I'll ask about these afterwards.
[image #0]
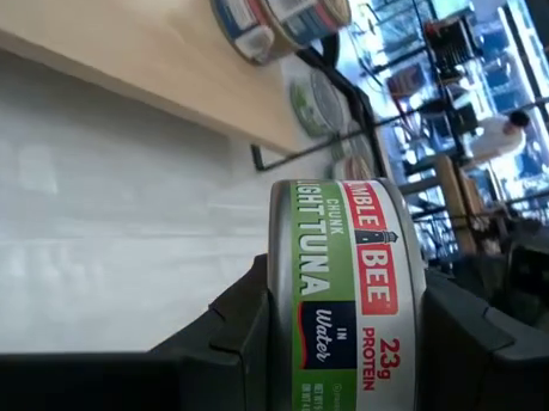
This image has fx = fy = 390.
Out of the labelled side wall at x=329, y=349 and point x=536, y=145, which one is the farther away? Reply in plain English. It's point x=536, y=145.
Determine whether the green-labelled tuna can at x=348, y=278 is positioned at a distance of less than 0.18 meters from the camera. Yep
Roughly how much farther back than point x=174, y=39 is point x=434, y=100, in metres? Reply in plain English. Looks like 3.287 meters.
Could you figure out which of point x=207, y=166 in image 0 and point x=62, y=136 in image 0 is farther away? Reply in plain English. Point x=207, y=166 in image 0 lies farther out.
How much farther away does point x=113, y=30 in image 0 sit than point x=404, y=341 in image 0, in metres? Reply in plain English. Looks like 0.137 meters.
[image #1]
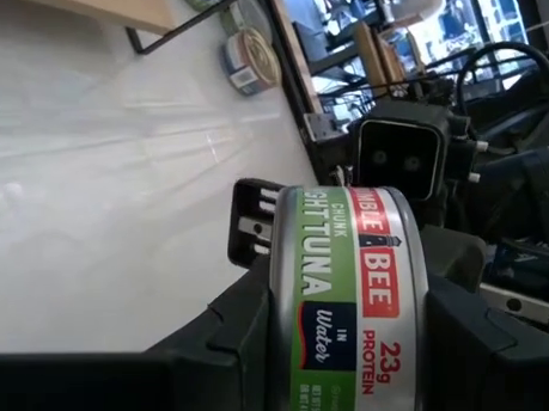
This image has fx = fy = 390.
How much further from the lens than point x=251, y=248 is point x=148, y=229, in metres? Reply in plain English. That's about 0.078 meters.
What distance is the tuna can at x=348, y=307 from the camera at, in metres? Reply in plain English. I'd estimate 0.079 meters.
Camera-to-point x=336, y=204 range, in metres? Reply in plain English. Depth: 0.098 meters.
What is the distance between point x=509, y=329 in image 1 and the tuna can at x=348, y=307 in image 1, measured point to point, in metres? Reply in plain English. About 0.030 meters.
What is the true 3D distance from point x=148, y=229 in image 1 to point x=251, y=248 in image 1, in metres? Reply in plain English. roughly 0.118 meters
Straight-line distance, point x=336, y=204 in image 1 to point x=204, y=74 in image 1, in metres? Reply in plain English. roughly 0.410 meters
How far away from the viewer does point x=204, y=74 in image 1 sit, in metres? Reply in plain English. Approximately 0.465 meters.
